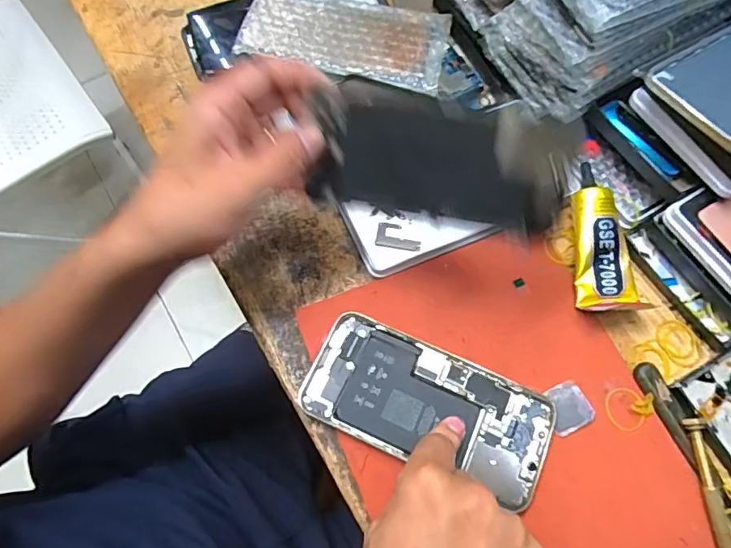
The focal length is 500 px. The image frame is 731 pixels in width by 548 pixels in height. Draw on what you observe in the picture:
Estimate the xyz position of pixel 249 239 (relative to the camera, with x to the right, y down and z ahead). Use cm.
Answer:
(-9.1, -2.7, 39.5)

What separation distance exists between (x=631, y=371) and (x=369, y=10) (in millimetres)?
364

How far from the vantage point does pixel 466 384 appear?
13.44 inches

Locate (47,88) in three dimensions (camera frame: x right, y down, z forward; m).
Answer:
(-0.491, -0.286, 0.777)

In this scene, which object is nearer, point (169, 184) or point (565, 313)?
point (169, 184)

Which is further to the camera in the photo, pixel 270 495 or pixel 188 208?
pixel 270 495

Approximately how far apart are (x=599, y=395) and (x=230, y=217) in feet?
0.88

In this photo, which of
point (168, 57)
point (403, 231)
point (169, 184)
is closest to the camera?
point (169, 184)

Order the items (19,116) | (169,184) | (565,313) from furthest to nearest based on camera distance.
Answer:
(19,116) → (565,313) → (169,184)

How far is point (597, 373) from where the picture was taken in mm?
349

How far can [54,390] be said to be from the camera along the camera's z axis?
1.090ft

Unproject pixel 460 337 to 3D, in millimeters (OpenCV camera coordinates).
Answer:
(68, 45, 360)

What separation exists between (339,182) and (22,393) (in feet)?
0.80

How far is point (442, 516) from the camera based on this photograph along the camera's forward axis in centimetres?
23.4

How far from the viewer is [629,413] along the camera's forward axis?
1.110 ft

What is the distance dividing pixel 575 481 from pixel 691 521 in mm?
72

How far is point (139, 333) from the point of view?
41.89 inches

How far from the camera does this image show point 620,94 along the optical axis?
390 mm

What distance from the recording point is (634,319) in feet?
1.21

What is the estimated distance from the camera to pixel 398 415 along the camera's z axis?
0.34 metres

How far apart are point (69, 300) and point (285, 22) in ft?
0.95

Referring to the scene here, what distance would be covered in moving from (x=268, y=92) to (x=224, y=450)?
13.46 inches

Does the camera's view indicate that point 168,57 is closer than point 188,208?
No
